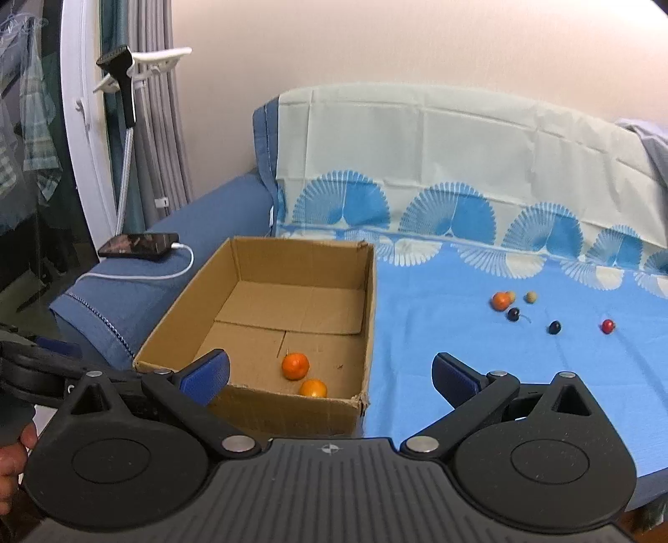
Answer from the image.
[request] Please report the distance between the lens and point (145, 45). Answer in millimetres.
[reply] 717 mm
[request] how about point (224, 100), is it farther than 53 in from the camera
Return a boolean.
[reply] False
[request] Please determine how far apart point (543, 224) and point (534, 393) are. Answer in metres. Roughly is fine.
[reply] 0.86 m
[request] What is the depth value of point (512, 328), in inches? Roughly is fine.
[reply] 21 in
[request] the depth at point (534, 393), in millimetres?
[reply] 77 mm
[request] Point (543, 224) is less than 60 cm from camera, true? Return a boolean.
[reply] False
